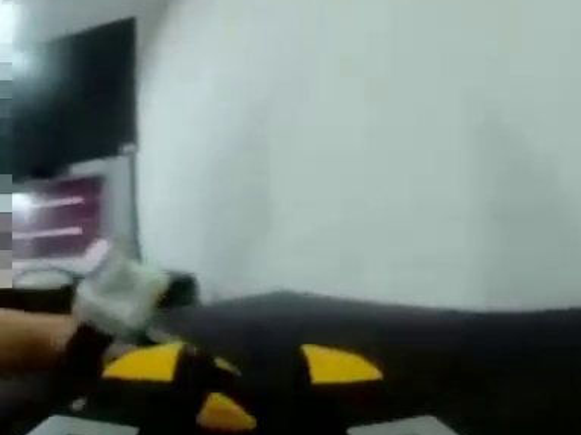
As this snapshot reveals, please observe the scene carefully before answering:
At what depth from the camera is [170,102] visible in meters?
1.568

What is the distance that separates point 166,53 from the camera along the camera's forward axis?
63.06 inches

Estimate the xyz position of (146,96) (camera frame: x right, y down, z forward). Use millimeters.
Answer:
(-990, -851, 1956)

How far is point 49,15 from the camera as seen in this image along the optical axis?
119.3 centimetres

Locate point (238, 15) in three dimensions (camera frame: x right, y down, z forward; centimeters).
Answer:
(-16.3, -72.1, 97.1)

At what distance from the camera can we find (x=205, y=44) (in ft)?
3.921

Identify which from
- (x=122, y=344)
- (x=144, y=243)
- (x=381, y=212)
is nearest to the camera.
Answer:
(x=122, y=344)

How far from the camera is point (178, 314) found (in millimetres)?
684

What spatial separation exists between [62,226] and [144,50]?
186.3cm

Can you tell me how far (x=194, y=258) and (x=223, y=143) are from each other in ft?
1.903

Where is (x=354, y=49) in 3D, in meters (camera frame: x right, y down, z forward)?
(0.150, -0.363, 0.623)

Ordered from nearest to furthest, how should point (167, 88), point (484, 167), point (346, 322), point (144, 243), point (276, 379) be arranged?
1. point (276, 379)
2. point (484, 167)
3. point (346, 322)
4. point (167, 88)
5. point (144, 243)

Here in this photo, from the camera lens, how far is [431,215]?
21.25 inches

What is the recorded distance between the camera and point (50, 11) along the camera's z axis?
116.6 cm

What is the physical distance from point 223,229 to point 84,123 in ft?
2.151

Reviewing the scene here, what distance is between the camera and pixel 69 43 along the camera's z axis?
0.593 m

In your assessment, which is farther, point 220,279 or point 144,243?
point 144,243

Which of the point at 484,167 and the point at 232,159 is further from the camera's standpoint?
the point at 232,159

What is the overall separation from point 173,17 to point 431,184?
1735 mm

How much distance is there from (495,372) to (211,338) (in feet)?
1.398

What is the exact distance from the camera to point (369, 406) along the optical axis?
0.230 ft

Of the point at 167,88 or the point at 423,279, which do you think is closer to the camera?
the point at 423,279

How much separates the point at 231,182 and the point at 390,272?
0.668 meters
